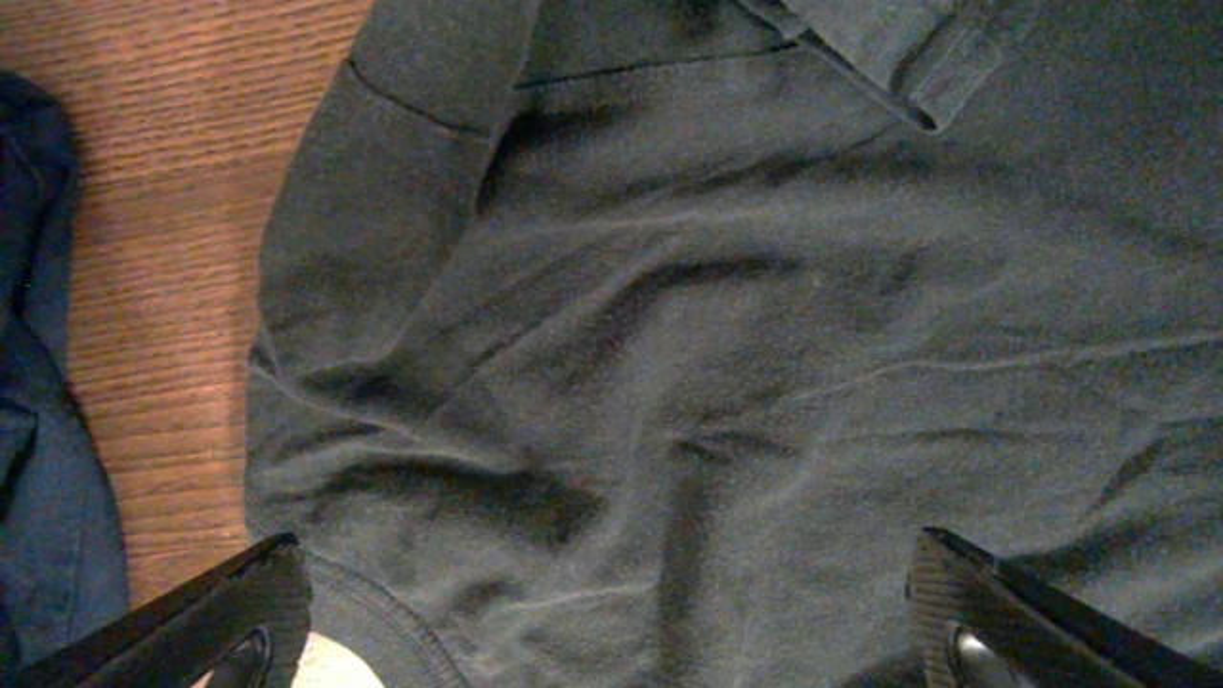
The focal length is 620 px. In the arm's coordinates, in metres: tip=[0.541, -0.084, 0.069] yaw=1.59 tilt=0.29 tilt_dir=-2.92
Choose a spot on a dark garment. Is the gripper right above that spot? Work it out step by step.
Dark garment: at (62, 537)
Going straight down, the gripper lands at: (626, 422)
Error right in the picture ≈ -0.154 m
Error up in the picture ≈ -0.033 m
Picture right, in the arm's axes = (cos(yaw), sin(yaw)) = (cos(1.59), sin(1.59)) = (-0.019, 1.000)
Picture up, in the arm's axes = (-sin(yaw), cos(yaw)) = (-1.000, -0.019)
Move = error right × picture right + error up × picture up = -0.154 × (-0.019, 1.000) + (-0.033) × (-1.000, -0.019) = (0.036, -0.153) m
New position = tip + move = (0.541, -0.084) + (0.036, -0.153) = (0.577, -0.237) m
Distance to move = √(0.036² + (-0.153)²) = 0.157 m
Lined up (within 0.02 m)? 0.157 ≥ 0.02, so no
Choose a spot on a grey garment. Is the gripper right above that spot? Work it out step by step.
Grey garment: at (708, 331)
Going straight down, the gripper lands at: (626, 422)
Error right in the picture ≈ 0.021 m
Error up in the picture ≈ 0.026 m
Picture right, in the arm's axes = (cos(yaw), sin(yaw)) = (cos(1.59), sin(1.59)) = (-0.019, 1.000)
Picture up, in the arm's axes = (-sin(yaw), cos(yaw)) = (-1.000, -0.019)
Move = error right × picture right + error up × picture up = 0.021 × (-0.019, 1.000) + 0.026 × (-1.000, -0.019) = (-0.026, 0.021) m
New position = tip + move = (0.541, -0.084) + (-0.026, 0.021) = (0.515, -0.063) m
Distance to move = √((-0.026)² + 0.021²) = 0.033 m
Lined up (within 0.02 m)? 0.033 ≥ 0.02, so no
